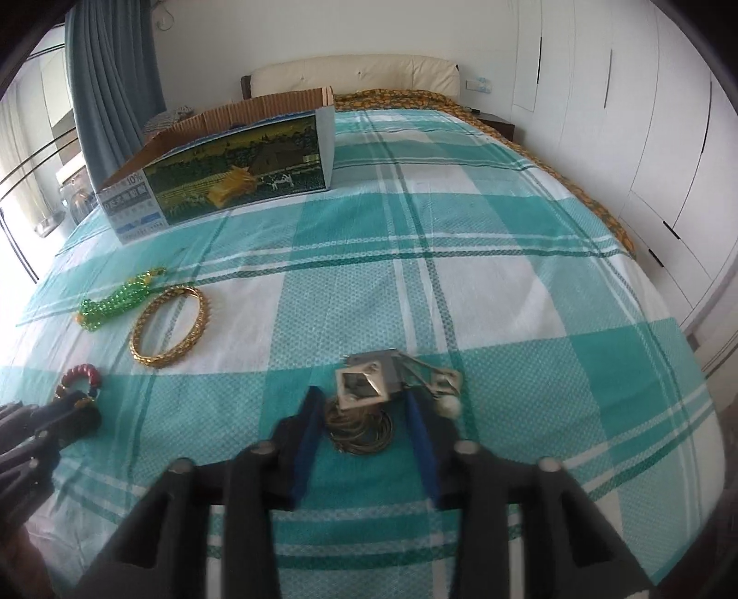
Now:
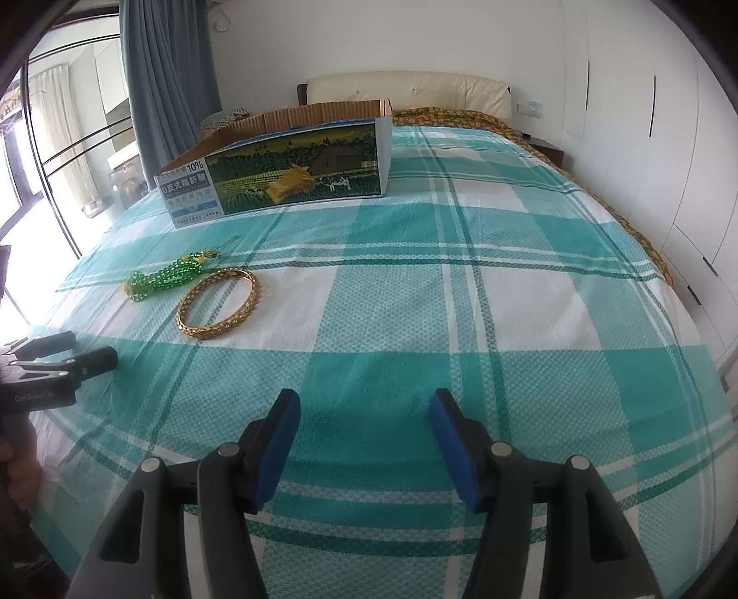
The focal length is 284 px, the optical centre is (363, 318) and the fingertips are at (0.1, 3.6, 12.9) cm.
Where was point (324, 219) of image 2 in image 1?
[268, 220]
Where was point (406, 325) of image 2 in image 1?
[360, 332]
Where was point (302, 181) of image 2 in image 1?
[244, 182]
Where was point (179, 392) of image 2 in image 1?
[144, 426]
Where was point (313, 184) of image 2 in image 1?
[255, 184]
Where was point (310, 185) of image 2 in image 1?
[252, 185]
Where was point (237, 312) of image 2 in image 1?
[187, 334]
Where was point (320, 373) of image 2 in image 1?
[277, 393]
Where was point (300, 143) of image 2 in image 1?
[239, 144]
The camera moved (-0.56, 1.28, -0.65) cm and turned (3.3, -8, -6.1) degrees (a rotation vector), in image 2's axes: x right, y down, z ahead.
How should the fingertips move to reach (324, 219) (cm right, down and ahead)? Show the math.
Match in image 1: (268, 220)
Lens distortion: too large to triangulate
Estimated depth ≈ 25.3 cm
Right of the camera ≈ -3.7 cm
Down from the camera ≈ -9.3 cm
From the fingertips = (right, down, depth) − fingertips = (-3.7, -9.3, 25.3) − (0.1, 3.6, 12.9) = (-3.8, -12.9, 12.4) cm
Would the fingertips close on that exact spot? no
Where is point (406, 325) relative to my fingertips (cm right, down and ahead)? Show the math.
Match in image 1: (360, 332)
Lens distortion: small
Without the rotation = (360, 332) rotated by (-3.3, 8, 6.1) degrees = (397, 350)
Parallax in y = 350 − 325 = 25 px
Pixels from centre = 350 − 318 = 32 px
Depth = (focal length × move down − pixels from centre × move ahead) / parallax = (284 × 1.28 − 32 × (-0.65)) / 25 = (363.52 − (-20.8)) / 25 = 384.32 / 25 = 15.4 cm
Right of the camera = (x − centre x) × depth / focal length = (406 − 363) × 15.4 / 284 = 2.3 cm
Down from the camera = (y − centre y) × depth / focal length = (325 − 318) × 15.4 / 284 = 0.4 cm
From the fingertips = (right, down, depth) − fingertips = (2.3, 0.4, 15.4) − (0.1, 3.6, 12.9) = (2.2, -3.2, 2.5) cm
Would the fingertips close on that exact spot? no
